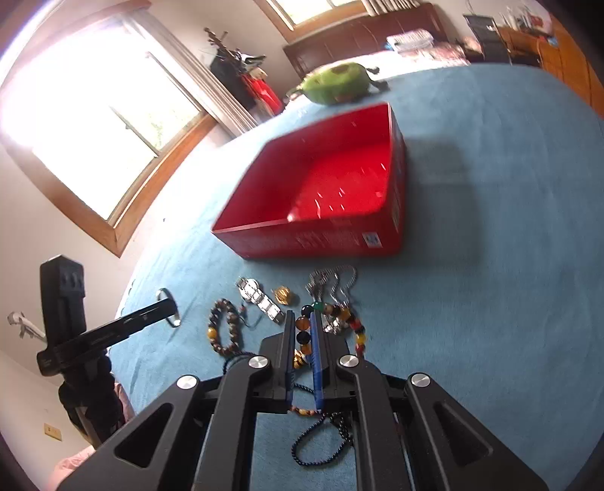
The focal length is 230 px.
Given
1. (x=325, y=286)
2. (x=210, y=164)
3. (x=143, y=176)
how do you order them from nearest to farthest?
(x=325, y=286)
(x=210, y=164)
(x=143, y=176)

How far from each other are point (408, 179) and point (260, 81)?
2.41 m

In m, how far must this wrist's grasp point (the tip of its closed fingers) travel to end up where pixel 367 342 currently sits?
0.10

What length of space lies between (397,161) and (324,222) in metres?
0.12

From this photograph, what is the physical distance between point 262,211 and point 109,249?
132.1cm

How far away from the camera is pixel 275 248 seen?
28.8cm

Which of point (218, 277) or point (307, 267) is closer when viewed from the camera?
point (307, 267)

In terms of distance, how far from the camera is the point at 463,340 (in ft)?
0.49

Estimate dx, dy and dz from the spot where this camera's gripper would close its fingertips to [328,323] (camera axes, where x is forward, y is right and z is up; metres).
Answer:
(0.088, 0.025, -0.027)

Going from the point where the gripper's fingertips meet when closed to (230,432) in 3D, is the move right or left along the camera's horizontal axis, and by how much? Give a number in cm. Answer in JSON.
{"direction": "left", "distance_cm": 2.0}

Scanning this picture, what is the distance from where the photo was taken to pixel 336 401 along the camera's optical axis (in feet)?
0.21

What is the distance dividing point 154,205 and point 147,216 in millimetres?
96

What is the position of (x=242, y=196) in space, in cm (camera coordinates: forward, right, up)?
(36.6, -9.7, 10.1)

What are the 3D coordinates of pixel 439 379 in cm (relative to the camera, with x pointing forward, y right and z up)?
(14.4, 11.1, -9.8)

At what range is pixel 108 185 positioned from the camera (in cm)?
112.2

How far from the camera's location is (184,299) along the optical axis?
392mm

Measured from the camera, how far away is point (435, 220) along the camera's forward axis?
21.7 centimetres

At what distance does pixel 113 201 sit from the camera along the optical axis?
1170mm

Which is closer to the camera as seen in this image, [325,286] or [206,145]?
[325,286]

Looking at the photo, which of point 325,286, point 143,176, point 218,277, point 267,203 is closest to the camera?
point 325,286

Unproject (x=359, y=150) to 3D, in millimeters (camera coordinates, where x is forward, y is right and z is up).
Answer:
(355, 98, 182)

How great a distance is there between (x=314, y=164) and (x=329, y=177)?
0.07m

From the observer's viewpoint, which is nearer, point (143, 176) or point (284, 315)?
point (284, 315)

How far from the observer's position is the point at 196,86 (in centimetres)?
145.7

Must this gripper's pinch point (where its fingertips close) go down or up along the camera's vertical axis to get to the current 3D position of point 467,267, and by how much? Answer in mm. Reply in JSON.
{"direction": "up", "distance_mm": 27}

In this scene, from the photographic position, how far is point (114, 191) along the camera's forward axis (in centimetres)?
116.9

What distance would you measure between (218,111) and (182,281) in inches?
75.24
